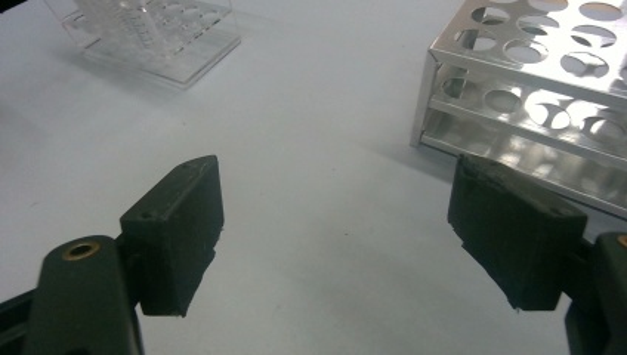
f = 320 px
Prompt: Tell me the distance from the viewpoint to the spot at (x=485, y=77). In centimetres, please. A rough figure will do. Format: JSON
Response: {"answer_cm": 16}

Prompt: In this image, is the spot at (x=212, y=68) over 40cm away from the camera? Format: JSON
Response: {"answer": false}

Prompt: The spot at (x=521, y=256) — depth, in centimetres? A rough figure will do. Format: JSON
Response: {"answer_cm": 7}

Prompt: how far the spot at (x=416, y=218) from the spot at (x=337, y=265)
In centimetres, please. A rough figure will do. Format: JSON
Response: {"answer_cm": 5}

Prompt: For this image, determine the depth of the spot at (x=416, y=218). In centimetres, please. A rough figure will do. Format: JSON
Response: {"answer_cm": 18}

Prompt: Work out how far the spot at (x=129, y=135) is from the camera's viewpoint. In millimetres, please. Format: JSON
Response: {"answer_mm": 249}

